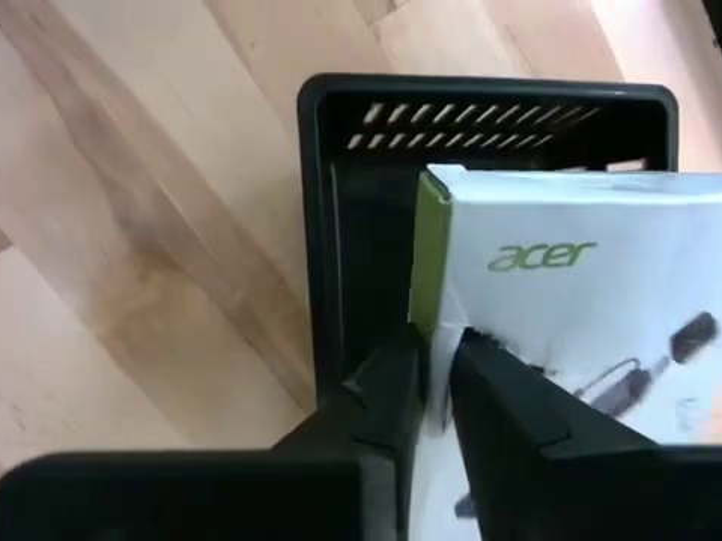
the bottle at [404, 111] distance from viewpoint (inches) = bottle not found
